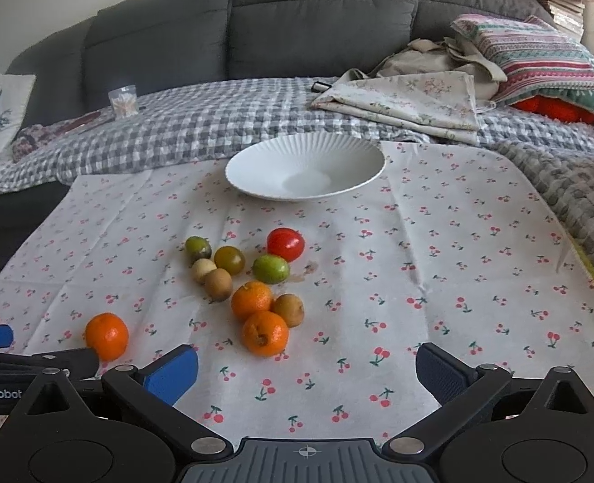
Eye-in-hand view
<question>Need the farther of the striped pillow at (539,59) and the surface at (148,231) from the camera.</question>
<answer>The striped pillow at (539,59).</answer>
<question>Range to the grey checked blanket at (199,129)?</question>
<answer>574 millimeters.</answer>
<question>Of the surface at (171,329) and the surface at (495,47), which lies nearer to the camera?</question>
<answer>The surface at (171,329).</answer>
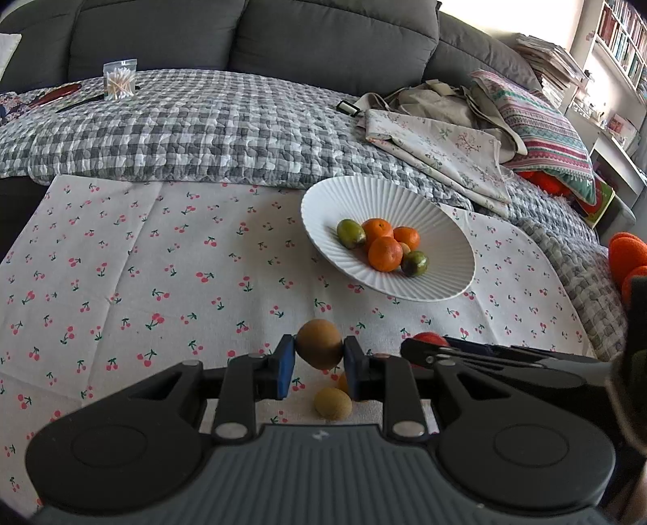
<question>Need the farther of the yellowish kiwi at (332,402) and the dark sofa at (282,35) from the camera.</question>
<answer>The dark sofa.</answer>
<question>Range to the cherry-print cloth at (161,263)?</question>
<answer>272 millimeters.</answer>
<question>Of the grey checked quilt at (201,129) and the striped cushion at (541,133), which lies nearer to the camera?</question>
<answer>The grey checked quilt.</answer>
